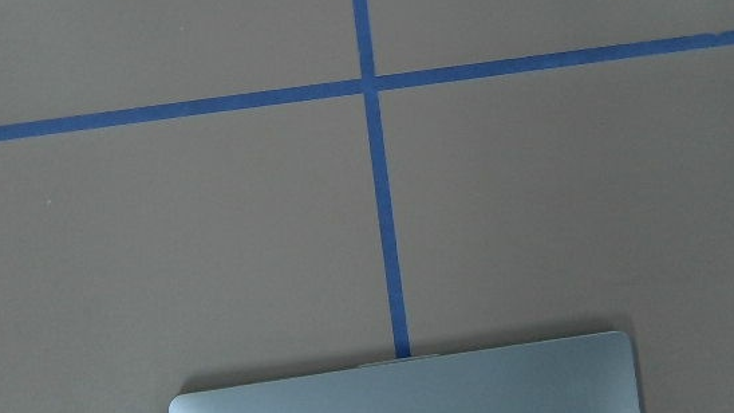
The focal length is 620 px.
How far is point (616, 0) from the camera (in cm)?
41.8
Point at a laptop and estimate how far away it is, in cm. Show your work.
Position in the image: (557, 398)
Endpoints: (178, 395), (636, 395)
Size in the image = 636 − 178 = 458 px
True size ≈ 30.3 cm
Distance from the camera = focal length × true size ÷ size in the image = 620 × 30.3 ÷ 458 = 41.0 cm
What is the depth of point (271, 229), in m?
0.418
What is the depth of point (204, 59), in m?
0.417
